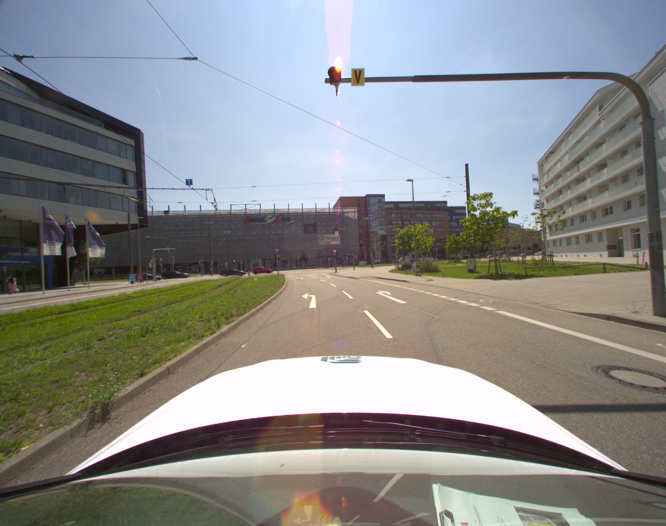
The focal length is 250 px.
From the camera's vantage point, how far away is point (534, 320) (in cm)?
594

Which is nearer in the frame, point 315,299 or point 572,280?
point 315,299

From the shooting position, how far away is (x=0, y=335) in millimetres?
6292

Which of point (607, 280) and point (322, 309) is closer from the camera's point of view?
point (322, 309)

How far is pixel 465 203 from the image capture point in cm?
1817

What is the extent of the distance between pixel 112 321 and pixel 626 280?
63.0 feet

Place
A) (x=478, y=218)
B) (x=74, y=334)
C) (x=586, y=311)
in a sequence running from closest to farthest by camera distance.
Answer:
(x=74, y=334)
(x=586, y=311)
(x=478, y=218)

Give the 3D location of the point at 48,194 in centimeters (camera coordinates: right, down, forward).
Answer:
(-3216, -732, 2768)

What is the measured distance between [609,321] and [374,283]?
13447mm

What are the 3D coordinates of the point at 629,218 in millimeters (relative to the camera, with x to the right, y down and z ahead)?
(32274, -4699, 27571)

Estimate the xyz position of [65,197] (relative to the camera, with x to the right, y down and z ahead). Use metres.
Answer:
(-31.56, -7.37, 28.94)

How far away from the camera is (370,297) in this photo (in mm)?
11064

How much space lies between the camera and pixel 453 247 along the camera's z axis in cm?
5367

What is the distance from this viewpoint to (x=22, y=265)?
27.4 metres

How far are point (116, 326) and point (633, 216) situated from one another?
43.5 metres

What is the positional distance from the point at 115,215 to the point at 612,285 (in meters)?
46.9

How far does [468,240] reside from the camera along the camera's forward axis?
693 inches

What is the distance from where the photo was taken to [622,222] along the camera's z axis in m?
28.8

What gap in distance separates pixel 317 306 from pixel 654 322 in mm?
8188

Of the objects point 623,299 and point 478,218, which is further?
point 478,218

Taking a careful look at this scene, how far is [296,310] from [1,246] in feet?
133

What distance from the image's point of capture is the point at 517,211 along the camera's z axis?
17114mm

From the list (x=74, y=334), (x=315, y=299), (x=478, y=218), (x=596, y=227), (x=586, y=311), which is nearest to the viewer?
(x=74, y=334)
